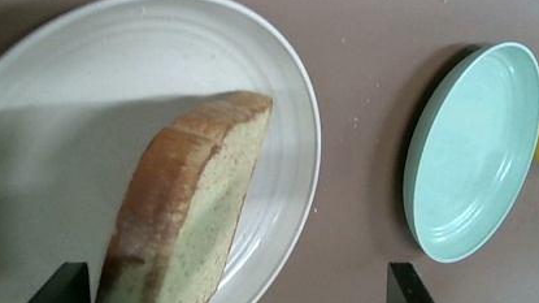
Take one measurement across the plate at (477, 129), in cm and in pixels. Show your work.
Real size ≈ 19.8 cm
Edge pixels: (428, 253), (515, 43)
Size in pixels = √((515 − 428)² + (253 − 43)²) = 227 px
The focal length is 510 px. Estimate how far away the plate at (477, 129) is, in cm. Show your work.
Distance = focal length × real size / size in pixels = 510 × 19.8 / 227 = 44.5 cm
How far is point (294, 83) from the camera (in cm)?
28.8
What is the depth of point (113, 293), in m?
0.146
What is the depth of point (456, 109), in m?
0.434
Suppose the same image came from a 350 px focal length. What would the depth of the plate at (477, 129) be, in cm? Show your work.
Distance = focal length × real size / size in pixels = 350 × 19.8 / 227 = 30.5 cm
